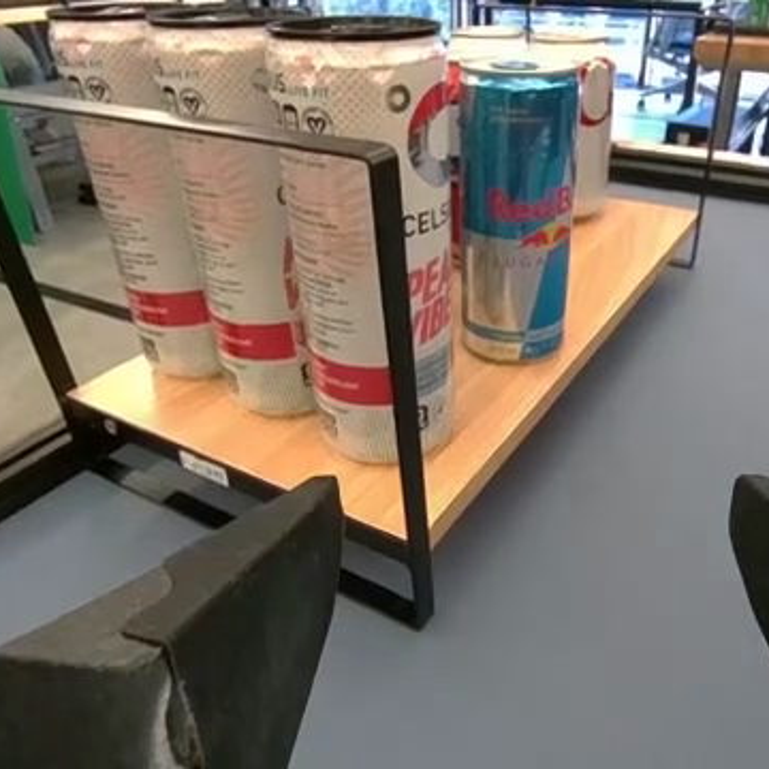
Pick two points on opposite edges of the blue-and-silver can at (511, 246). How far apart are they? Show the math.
Physical size ≈ 13.4 cm
Edge pixels: (506, 362), (521, 72)
Size in pixels = sqrt((521 - 506)^2 + (362 - 72)^2) = 290 px
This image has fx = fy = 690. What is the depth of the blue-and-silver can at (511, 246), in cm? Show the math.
Depth = focal length * physical size / size in pixels = 690 * 13.4 / 290 = 31.9 cm
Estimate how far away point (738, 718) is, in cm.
24.8
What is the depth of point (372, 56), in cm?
19.7
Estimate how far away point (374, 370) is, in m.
0.26
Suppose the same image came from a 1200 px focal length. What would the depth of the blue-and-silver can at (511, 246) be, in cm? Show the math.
Depth = focal length * physical size / size in pixels = 1200 * 13.4 / 290 = 55.4 cm
